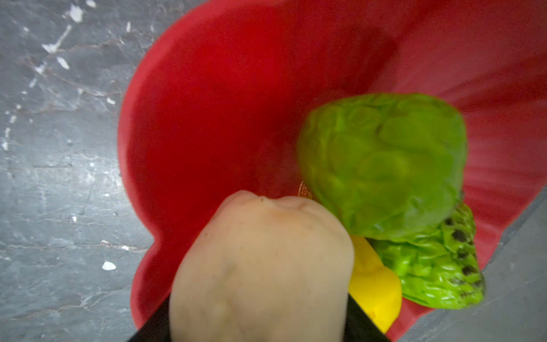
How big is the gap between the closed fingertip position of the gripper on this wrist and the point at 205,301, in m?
0.042

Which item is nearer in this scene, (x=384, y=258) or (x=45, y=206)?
(x=45, y=206)

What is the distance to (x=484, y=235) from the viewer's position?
14.6 centimetres

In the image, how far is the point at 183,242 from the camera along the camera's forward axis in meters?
0.085

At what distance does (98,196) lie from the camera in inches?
4.34

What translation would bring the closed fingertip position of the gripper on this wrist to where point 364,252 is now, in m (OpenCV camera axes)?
(0.063, -0.004, 0.022)

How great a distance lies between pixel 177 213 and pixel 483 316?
48.9cm

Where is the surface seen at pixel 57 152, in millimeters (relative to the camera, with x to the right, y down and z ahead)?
(-104, -9, 98)

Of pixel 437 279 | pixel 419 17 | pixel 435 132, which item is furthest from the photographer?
pixel 437 279

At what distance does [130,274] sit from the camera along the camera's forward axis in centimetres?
13.4

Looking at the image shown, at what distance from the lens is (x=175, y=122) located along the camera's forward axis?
68 mm

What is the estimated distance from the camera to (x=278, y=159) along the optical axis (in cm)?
12.6

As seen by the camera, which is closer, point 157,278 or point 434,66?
point 157,278

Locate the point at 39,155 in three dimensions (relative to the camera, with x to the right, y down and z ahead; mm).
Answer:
(-112, -7, 96)

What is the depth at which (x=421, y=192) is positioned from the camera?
2.68 inches

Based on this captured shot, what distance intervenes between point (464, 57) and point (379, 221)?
0.352 ft

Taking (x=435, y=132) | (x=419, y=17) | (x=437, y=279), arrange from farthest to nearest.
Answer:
(x=437, y=279), (x=419, y=17), (x=435, y=132)

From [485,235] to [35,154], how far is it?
29.3 cm

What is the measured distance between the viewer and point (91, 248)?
120 millimetres

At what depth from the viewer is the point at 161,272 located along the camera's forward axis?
0.269ft

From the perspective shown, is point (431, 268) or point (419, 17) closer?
point (419, 17)

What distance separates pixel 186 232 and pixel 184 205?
0.012 metres

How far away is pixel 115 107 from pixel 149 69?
0.062 m

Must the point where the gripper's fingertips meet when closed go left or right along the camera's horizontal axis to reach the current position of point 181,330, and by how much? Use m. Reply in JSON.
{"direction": "left", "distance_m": 0.024}

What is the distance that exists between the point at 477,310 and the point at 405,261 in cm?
35.0

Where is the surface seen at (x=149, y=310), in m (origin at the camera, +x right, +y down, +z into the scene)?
(-0.050, 0.058, 0.085)

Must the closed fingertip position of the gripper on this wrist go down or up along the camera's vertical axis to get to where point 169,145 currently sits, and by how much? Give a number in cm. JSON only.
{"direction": "up", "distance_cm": 5.9}
